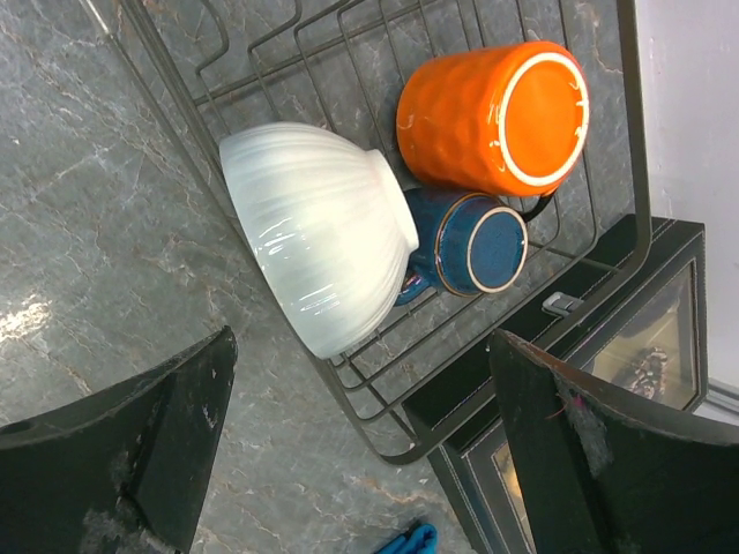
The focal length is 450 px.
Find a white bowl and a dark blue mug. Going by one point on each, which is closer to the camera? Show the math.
White bowl: pixel (321, 208), depth ≈ 17.6 cm
Dark blue mug: pixel (470, 253), depth ≈ 24.9 cm
Comparison: 17.6 < 24.9
Closer: white bowl
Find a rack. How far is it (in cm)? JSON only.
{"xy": [331, 68], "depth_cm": 28.9}
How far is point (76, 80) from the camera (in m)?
0.225
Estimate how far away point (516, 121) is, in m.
0.239
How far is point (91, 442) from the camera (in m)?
0.072
